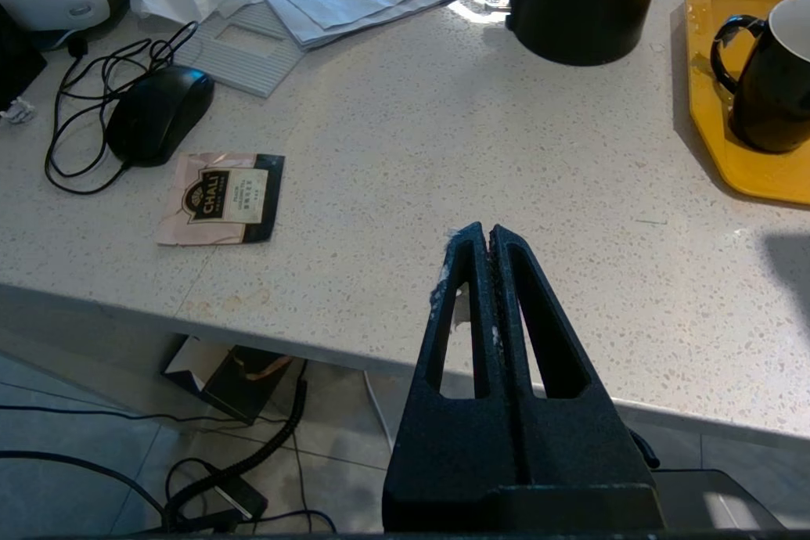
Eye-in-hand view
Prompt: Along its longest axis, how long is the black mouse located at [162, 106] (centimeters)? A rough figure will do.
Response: 11 cm.

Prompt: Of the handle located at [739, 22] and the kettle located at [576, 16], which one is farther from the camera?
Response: The kettle.

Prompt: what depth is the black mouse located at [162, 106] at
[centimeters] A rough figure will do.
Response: 45 cm.

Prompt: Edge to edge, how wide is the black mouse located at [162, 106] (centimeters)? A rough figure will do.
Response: 7 cm.

